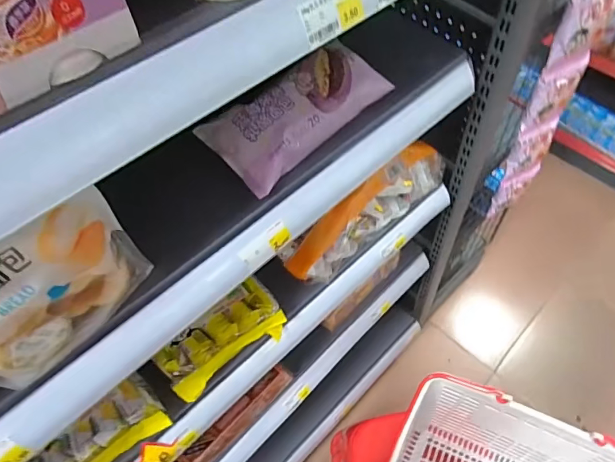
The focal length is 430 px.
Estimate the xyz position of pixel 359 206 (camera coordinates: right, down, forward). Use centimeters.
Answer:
(8.6, -3.5, 67.4)

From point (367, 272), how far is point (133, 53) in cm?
52.4

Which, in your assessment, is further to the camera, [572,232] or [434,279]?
[572,232]

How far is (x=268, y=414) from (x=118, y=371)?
0.497 meters

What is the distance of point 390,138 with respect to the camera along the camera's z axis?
21.34 inches

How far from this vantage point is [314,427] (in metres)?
1.199

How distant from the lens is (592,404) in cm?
126.7

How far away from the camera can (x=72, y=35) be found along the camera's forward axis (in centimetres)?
26.5

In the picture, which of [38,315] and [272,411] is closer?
[38,315]

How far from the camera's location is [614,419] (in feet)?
3.921

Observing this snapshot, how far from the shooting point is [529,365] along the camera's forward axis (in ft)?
4.631

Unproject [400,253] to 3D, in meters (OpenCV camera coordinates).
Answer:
(0.218, 0.055, 0.974)

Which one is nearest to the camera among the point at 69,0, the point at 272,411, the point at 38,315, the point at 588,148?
the point at 69,0

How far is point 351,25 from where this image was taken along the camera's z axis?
368 millimetres

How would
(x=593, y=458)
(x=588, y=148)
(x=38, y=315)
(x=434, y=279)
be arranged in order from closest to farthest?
(x=38, y=315)
(x=593, y=458)
(x=434, y=279)
(x=588, y=148)

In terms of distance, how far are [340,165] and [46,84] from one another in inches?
11.79

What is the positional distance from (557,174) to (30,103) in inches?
81.89

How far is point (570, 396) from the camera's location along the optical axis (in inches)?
51.52

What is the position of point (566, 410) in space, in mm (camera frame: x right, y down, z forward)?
(858, 594, 1268)

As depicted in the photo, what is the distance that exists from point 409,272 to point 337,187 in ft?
1.823

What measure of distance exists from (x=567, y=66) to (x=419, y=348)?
997 mm

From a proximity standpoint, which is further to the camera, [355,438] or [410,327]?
[410,327]

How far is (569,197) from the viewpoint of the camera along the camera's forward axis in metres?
1.857
